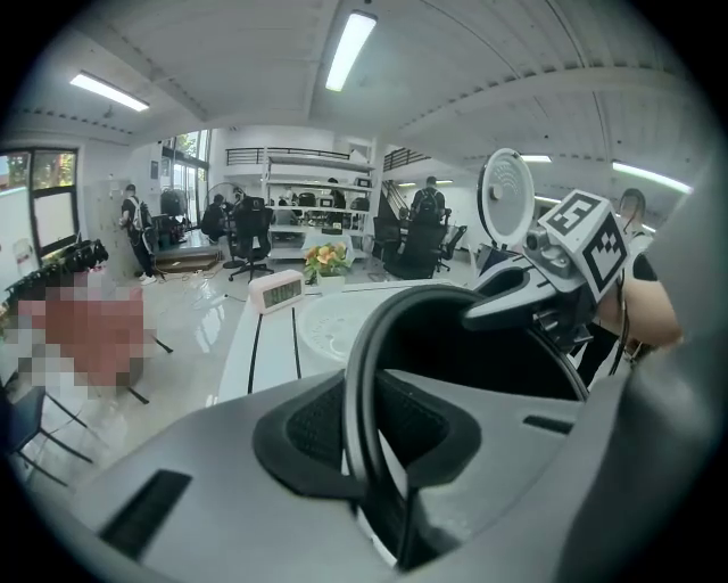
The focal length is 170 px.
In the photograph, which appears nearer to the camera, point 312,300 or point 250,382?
point 250,382

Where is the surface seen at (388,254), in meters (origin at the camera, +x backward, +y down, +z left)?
(-2.277, -0.451, -0.343)

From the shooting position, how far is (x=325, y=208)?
2.809m

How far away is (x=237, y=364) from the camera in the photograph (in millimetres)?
239

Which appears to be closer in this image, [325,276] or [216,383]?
[325,276]

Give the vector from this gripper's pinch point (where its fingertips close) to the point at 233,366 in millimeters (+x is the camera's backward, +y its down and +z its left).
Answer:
(-125, 79, 227)

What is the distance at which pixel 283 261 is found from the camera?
3.083m

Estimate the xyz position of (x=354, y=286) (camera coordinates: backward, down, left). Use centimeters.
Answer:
(-56.9, -0.5, 2.9)

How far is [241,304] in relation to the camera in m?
1.715

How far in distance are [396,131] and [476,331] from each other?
4.384 m

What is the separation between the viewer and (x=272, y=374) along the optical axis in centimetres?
23.9

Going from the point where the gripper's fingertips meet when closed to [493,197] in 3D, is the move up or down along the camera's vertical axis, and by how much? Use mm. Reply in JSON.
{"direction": "up", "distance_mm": 279}

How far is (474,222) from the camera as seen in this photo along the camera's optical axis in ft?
16.042

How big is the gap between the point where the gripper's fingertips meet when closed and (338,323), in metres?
0.274

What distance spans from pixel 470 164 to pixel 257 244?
211.38 inches

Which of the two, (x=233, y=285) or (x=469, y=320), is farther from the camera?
(x=233, y=285)

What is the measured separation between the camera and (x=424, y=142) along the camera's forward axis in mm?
3199

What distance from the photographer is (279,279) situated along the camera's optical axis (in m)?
0.388

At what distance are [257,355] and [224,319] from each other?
1719 mm

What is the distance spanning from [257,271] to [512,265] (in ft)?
9.804

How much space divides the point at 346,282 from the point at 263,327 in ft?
7.303

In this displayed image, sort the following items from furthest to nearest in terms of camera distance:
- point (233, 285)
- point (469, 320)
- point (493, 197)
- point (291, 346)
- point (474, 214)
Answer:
point (474, 214), point (233, 285), point (493, 197), point (291, 346), point (469, 320)

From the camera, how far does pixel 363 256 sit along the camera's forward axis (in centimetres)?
346.8

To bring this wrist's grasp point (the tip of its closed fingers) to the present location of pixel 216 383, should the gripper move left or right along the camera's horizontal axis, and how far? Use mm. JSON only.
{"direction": "left", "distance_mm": 1049}

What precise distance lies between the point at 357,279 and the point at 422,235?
120.1cm

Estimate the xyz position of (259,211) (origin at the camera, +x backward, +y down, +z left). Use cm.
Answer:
(-187.8, -97.0, 130.4)

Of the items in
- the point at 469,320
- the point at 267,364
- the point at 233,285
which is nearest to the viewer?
the point at 469,320
